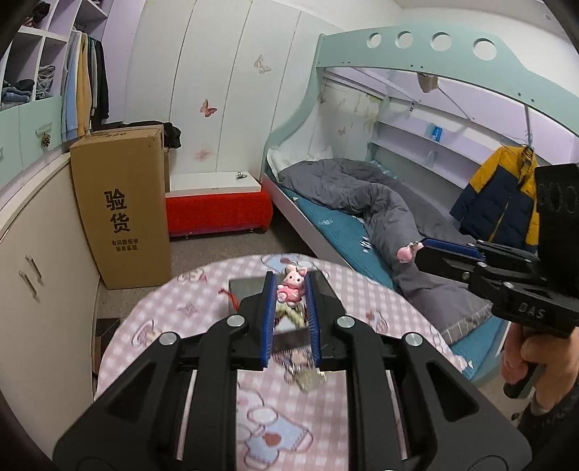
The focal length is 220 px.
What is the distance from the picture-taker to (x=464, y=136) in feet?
4.310

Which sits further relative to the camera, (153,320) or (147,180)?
(147,180)

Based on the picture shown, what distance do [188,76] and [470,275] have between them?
5.492 feet

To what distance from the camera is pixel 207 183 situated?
4.729 feet

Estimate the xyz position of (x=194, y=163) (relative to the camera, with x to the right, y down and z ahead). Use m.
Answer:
(-0.724, -0.448, 1.530)

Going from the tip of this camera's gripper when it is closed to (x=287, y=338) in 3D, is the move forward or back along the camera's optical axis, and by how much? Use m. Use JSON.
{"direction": "forward", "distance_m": 0.123}

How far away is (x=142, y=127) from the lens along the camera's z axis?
86.2cm

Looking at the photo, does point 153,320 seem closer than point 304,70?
Yes

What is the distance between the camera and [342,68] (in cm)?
153.0

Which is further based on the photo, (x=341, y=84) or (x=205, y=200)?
(x=341, y=84)

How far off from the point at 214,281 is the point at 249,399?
210 millimetres

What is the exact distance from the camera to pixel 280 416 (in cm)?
19.4

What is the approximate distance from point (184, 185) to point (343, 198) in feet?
3.381

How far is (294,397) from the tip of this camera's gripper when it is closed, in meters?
0.205

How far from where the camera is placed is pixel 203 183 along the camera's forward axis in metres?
1.428

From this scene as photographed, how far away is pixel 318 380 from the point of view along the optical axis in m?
0.244

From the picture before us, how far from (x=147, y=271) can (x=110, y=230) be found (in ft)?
1.039

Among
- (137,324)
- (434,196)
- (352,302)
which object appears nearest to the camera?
(137,324)

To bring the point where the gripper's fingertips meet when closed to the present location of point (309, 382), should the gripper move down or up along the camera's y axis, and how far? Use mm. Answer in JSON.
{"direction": "down", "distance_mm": 174}

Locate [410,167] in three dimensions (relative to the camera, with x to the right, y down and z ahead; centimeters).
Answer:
(110.6, -52.5, 183.0)

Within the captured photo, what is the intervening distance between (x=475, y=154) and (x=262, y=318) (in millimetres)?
1951

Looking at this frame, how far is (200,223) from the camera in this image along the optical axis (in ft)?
4.657

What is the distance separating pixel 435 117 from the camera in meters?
1.518

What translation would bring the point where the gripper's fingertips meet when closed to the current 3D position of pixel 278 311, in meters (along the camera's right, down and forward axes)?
(-0.019, 0.101, 0.197)

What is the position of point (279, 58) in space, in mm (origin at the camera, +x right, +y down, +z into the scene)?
(-91, -1236, 1343)

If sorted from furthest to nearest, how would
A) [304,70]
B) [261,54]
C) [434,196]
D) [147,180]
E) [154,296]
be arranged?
[434,196] → [304,70] → [261,54] → [147,180] → [154,296]

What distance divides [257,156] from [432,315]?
63.40 inches
